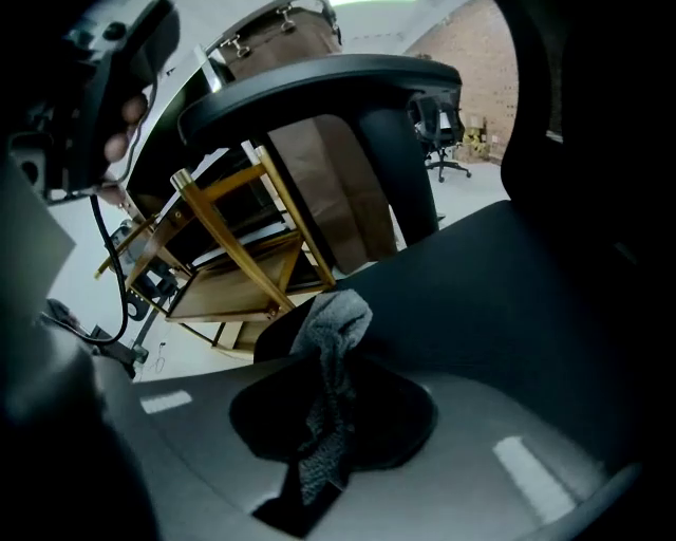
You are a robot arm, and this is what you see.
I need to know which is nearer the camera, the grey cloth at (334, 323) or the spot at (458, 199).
the grey cloth at (334, 323)
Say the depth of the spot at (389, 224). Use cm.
~50.2 cm
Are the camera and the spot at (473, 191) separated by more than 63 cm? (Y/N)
Y
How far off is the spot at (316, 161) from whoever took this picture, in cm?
~37.2 cm
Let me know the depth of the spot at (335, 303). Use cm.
~11.2 cm
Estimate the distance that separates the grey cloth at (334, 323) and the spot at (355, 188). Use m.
~0.432 m
